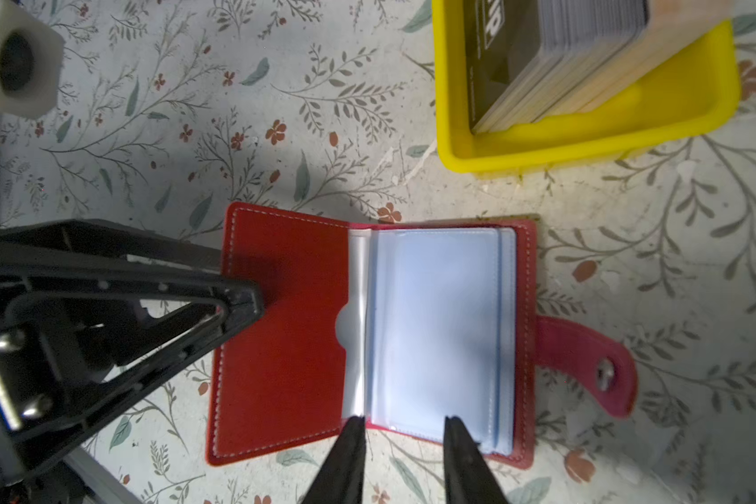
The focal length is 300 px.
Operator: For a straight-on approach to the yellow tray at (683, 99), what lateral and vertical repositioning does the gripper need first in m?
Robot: right: 0.10, then up: 0.09
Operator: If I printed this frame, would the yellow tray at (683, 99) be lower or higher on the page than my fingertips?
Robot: Higher.
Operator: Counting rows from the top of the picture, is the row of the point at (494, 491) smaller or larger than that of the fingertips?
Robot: Larger.
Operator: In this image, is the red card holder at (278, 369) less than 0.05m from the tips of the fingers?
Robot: No.
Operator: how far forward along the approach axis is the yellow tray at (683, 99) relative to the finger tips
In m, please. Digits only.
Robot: 0.06
